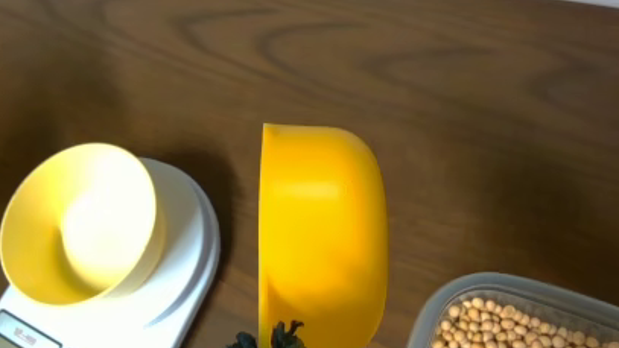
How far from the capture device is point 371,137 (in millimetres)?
419

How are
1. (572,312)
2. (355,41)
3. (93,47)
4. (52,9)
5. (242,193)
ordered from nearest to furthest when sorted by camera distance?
(572,312) < (242,193) < (355,41) < (93,47) < (52,9)

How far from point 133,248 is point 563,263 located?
0.995ft

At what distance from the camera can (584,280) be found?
35.4cm

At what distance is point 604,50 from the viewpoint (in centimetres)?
43.5

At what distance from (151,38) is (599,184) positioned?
0.41 metres

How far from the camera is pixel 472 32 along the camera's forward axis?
45.5 centimetres

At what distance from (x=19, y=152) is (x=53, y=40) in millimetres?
139

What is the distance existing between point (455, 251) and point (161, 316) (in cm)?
21.7

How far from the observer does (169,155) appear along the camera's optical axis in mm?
432

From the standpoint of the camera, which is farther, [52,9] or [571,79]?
[52,9]

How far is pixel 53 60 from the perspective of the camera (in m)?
0.50

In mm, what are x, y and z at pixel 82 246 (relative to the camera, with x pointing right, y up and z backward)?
(-172, -55, -355)

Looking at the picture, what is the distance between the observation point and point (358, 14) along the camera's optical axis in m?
0.48

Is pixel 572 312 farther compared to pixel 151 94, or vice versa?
pixel 151 94

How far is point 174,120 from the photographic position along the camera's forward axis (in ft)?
1.47

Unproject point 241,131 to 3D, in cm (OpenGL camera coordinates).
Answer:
(-6.2, 3.7, -43.5)

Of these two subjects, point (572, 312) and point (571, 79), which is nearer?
point (572, 312)

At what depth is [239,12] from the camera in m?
0.50

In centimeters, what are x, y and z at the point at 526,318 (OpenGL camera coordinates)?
(12.6, -8.5, -30.0)

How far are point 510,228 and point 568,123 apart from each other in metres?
0.10

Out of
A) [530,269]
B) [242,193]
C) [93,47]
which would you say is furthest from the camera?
[93,47]

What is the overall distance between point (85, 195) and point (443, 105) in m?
0.30
